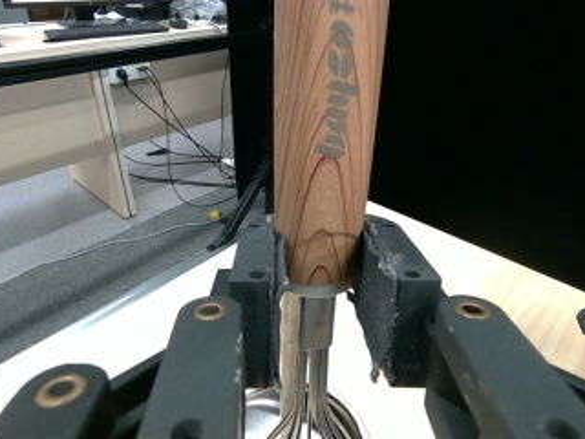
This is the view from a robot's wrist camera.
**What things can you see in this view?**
I can see my gripper, a wooden-handled whisk, a shiny metal item below it, desks, a keyboard and some cables.

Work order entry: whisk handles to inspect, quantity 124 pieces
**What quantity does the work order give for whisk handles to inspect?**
124 pieces

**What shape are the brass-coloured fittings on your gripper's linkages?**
They are round, like rings.

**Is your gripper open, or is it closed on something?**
It is closed around a wooden handle.

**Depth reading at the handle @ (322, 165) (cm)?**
8.8 cm

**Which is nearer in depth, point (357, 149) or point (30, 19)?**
point (357, 149)

